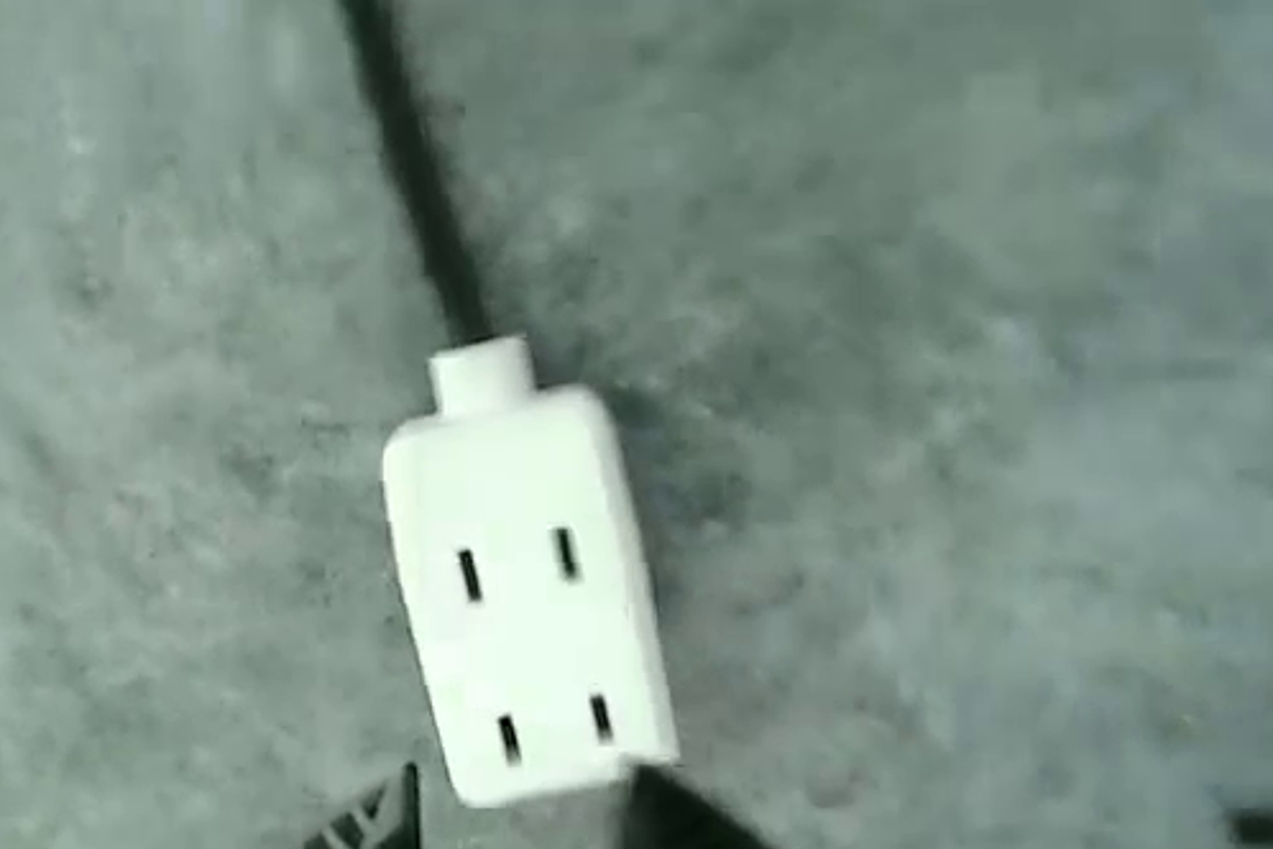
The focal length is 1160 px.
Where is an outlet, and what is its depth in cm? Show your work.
Pixel: (525, 591)
Edge pixels: (471, 346), (572, 788)
Apparent span = sqrt((572 - 471)^2 + (788 - 346)^2) = 453 px
Actual span ≈ 5.4 cm
Distance from the camera = focal length * actual span / apparent span = 1160 * 5.4 / 453 = 13.8 cm
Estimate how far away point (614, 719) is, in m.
0.140
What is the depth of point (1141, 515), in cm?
14.7
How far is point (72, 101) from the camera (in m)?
0.132
